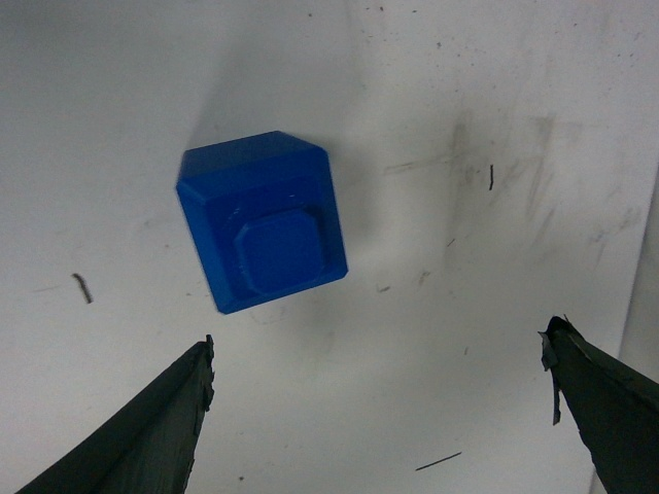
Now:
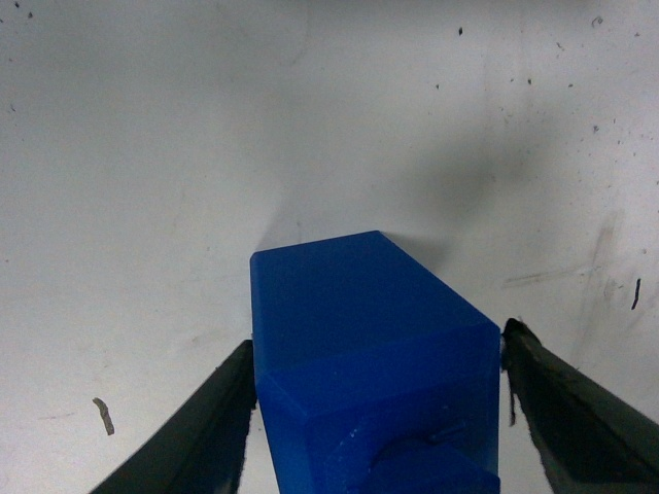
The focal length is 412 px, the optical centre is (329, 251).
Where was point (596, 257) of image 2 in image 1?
[455, 148]
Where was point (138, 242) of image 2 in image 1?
[93, 145]
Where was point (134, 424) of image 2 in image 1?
[107, 293]
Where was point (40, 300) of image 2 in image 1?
[21, 194]
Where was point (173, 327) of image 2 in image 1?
[128, 213]
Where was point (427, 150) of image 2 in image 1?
[309, 66]
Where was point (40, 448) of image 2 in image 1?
[35, 315]
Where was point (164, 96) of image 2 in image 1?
[99, 29]
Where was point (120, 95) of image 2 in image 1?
[64, 28]
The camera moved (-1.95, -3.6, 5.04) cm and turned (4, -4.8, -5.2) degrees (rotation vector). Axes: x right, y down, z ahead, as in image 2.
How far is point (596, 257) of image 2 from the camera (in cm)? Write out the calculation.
Match in image 1: (455, 148)
Lens distortion: small
Without the rotation = (455, 148) rotated by (-4, 4.8, 5.2) degrees = (499, 189)
Disparity in x = 499 − 596 = -97 px
Pixels from centre = 499 − 329 = 170 px
Depth = (focal length × move right − pixels from centre × move ahead) ÷ disparity = (412 × (-1.95) − 170 × 5.04) ÷ (-97) = (-803.4 − 856.8) ÷ (-97) = -1660.2 ÷ (-97) = 17.1 cm
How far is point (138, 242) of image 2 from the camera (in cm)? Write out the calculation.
Match in image 1: (93, 145)
Lens distortion: small
Without the rotation = (93, 145) rotated by (-4, 4.8, 5.2) degrees = (149, 161)
Disparity in y = 161 − 242 = -81 px
Pixels from centre = 161 − 251 = -90 px
Depth = (focal length × move down − pixels from centre × move ahead) ÷ disparity = (412 × (-3.6) − (-90) × 5.04) ÷ (-81) = (-1483.2 − (-453.6)) ÷ (-81) = -1029.6 ÷ (-81) = 12.7 cm
